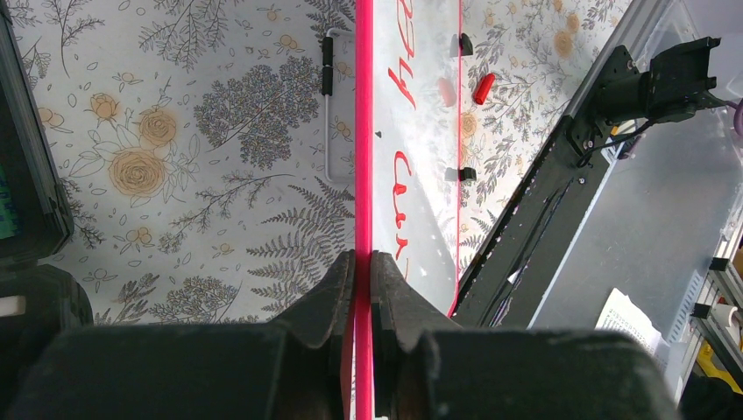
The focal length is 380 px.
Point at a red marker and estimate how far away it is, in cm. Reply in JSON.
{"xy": [486, 83], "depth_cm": 46.4}
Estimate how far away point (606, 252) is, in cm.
59.4
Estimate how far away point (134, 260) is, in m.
0.30
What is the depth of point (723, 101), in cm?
43.5
